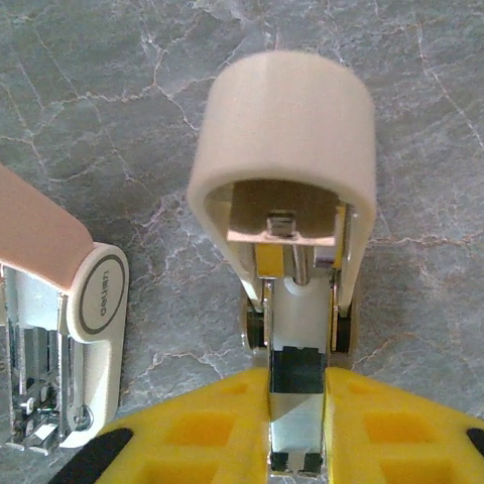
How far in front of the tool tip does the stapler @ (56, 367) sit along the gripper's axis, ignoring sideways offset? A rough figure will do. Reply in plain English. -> Along where the gripper points, the separation between its tips and the stapler @ (56, 367) is 11 mm.
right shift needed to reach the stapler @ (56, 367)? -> no
